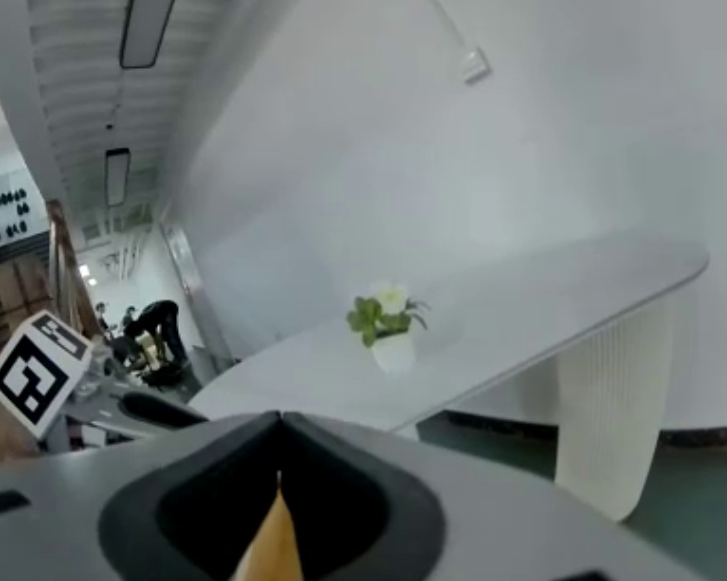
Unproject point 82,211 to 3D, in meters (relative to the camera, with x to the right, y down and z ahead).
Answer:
(-3.587, -1.011, 2.492)

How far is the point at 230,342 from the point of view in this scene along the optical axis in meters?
2.834

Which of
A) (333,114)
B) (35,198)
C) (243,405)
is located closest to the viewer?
(243,405)

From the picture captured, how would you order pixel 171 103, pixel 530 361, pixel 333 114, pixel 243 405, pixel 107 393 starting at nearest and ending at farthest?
pixel 107 393 → pixel 530 361 → pixel 243 405 → pixel 333 114 → pixel 171 103

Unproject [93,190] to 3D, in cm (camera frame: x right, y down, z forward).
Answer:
(-307.4, -116.2, 226.3)

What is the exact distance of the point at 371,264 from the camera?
4.281ft

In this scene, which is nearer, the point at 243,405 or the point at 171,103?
the point at 243,405

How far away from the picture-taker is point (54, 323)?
0.524 feet

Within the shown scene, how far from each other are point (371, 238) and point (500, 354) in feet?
2.941

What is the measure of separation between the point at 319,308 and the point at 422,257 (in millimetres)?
738

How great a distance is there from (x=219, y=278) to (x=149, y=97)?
171.7 cm

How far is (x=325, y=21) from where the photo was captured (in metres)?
0.924

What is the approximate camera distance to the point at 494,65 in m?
0.722

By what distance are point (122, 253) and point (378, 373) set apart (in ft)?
16.736

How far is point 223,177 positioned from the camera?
5.930ft

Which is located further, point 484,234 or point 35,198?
point 35,198

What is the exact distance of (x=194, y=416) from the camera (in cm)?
24.4

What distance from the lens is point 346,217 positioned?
128.9 cm

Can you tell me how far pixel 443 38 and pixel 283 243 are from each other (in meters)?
1.285

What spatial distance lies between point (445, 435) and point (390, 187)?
1.121 metres

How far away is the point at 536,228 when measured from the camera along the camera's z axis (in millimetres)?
860

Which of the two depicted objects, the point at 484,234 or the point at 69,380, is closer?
the point at 69,380

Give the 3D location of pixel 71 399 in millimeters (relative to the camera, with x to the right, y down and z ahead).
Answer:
(-218, 93, 143)
